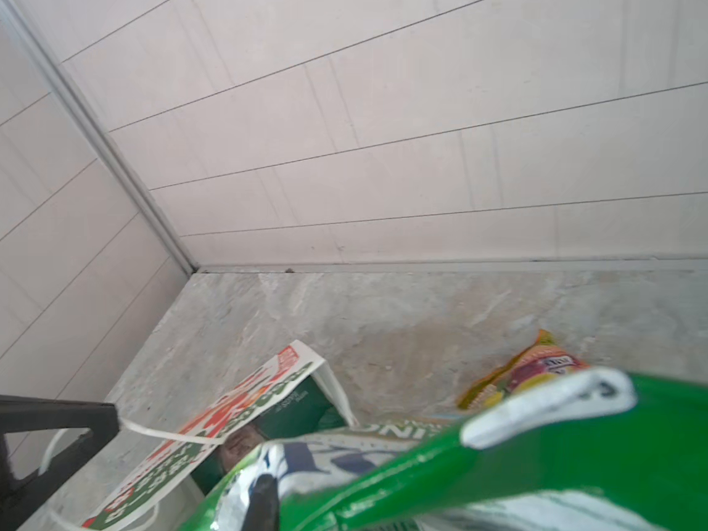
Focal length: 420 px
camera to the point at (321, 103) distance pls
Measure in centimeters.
The point at (321, 103) has a depth from the camera of 55.6 centimeters.
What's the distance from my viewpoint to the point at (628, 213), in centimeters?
From the lens, the point at (628, 213) is about 56.0 centimeters away.
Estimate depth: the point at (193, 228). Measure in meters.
The point at (193, 228) sits 0.854 meters from the camera.
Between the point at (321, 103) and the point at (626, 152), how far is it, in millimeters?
From the point at (626, 152) to the point at (321, 103) it is 352 millimeters.
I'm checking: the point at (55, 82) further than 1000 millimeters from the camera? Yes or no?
no
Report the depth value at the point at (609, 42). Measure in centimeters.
Relative to the camera, the point at (609, 42) sits at a depth of 44.6 centimeters.
